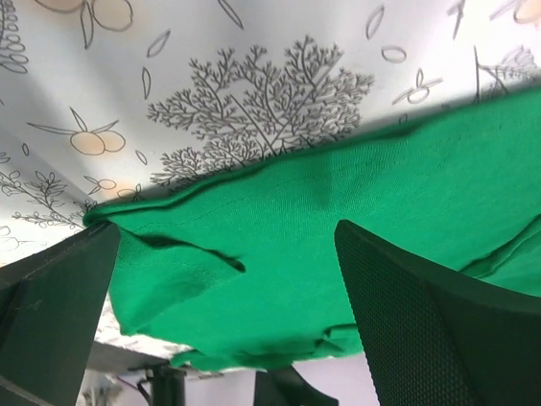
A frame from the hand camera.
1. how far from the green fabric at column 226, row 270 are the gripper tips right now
5.2 cm.
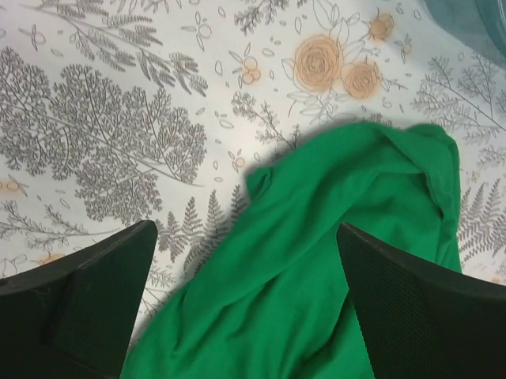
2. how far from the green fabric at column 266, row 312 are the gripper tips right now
16.3 cm.
